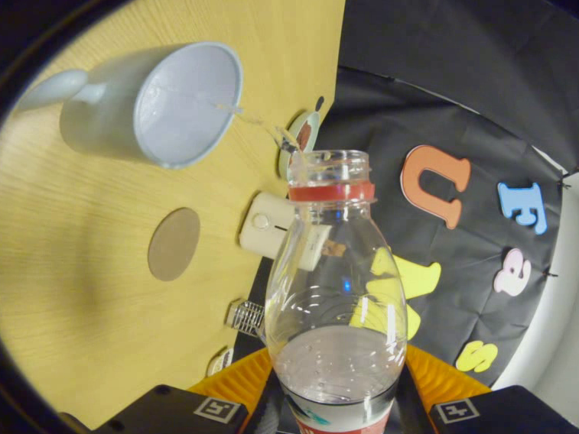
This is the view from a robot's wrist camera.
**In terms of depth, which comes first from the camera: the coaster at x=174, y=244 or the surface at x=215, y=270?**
the coaster at x=174, y=244

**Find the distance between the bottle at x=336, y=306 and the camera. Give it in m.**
0.085 m

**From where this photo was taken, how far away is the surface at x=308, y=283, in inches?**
3.5 in

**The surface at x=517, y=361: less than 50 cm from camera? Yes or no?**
no

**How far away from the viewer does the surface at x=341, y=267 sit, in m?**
0.087 m

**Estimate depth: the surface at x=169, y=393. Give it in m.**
0.067 m

